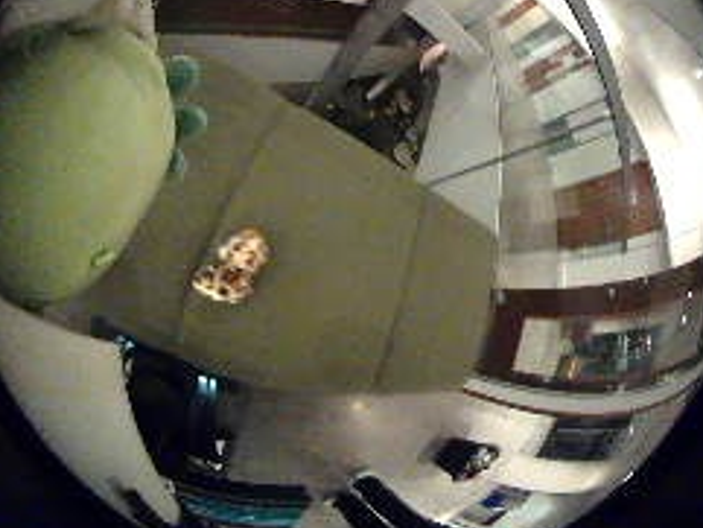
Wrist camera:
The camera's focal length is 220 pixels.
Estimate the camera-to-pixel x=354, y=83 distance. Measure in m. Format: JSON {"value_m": 4.84}
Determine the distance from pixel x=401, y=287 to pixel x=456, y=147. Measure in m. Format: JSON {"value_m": 3.25}
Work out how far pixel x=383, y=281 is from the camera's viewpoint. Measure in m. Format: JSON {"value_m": 0.68}
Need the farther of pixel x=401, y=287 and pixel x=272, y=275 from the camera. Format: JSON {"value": "pixel x=401, y=287"}
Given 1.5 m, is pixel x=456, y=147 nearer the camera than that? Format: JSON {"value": false}
